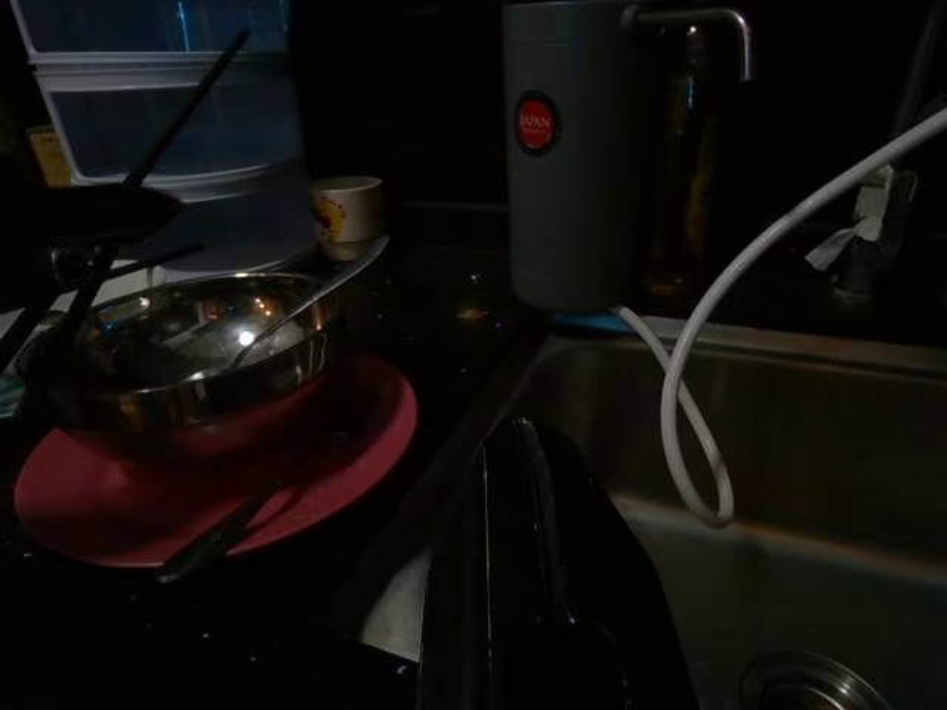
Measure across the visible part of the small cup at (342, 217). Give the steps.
Real size ≈ 7.3 cm
Edge pixels: (315, 219), (381, 216)
Apparent size = √((381 - 315)² + (219 - 216)²) = 66 px
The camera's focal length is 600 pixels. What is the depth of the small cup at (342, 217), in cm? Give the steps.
Depth = focal length · real size / apparent size = 600 · 7.3 / 66 = 66.4 cm
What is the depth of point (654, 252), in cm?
53.6
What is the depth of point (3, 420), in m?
0.401
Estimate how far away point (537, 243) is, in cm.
50.8
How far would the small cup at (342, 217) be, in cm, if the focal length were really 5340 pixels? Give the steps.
Depth = focal length · real size / apparent size = 5340 · 7.3 / 66 = 590.6 cm
